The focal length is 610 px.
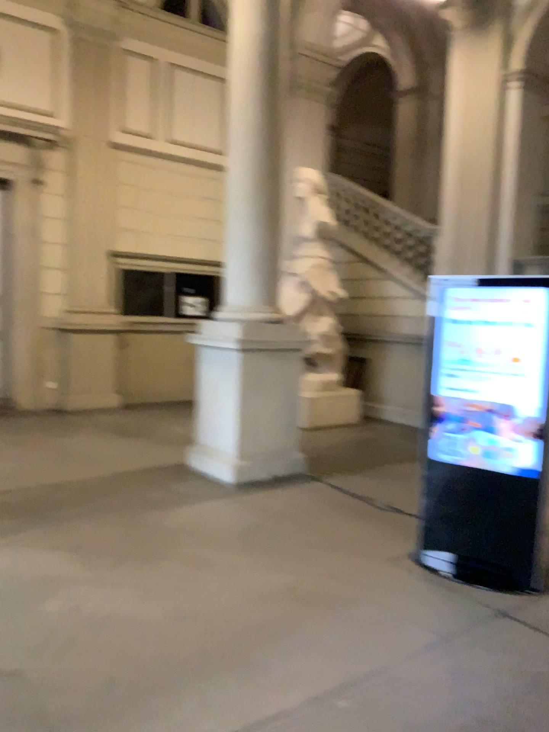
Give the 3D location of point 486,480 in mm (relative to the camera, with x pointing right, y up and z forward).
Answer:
(1271, -704, 3699)

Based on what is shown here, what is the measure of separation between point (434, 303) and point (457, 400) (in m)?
0.63

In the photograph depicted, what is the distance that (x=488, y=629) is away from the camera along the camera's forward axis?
3092 millimetres

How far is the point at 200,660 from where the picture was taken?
8.89 feet

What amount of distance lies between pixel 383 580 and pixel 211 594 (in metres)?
1.01

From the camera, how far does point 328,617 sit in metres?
3.13

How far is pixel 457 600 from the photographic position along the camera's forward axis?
3379 millimetres

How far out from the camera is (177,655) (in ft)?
9.01

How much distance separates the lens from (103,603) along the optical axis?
10.5 feet

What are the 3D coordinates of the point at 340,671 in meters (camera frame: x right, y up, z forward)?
(0.28, -1.35, 2.68)

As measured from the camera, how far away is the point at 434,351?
391 cm

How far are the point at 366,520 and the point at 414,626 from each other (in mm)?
1521

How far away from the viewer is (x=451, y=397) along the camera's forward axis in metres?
3.85

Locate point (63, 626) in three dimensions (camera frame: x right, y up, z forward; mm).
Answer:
(-1025, -1264, 2951)

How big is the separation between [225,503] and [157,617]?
1.87 metres

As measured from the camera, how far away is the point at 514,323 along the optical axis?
3623 millimetres
